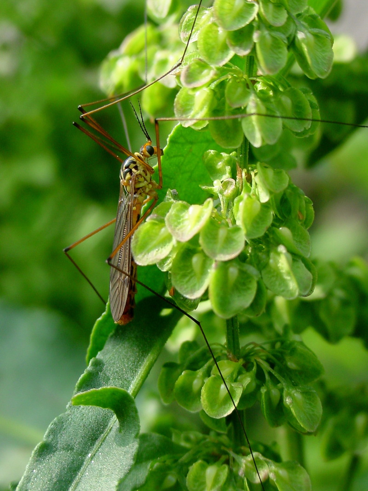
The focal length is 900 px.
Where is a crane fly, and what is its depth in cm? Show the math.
Position in the image: (125, 214)
Endpoints: (119, 323), (133, 108)
Apparent size = √((133 - 119)² + (323 - 108)²) = 215 px
Real size ≈ 2.1 cm
Depth = focal length · real size / apparent size = 900 · 2.1 / 215 = 8.8 cm
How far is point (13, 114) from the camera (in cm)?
12.0
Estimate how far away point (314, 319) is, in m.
0.081
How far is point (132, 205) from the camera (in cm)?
8.8
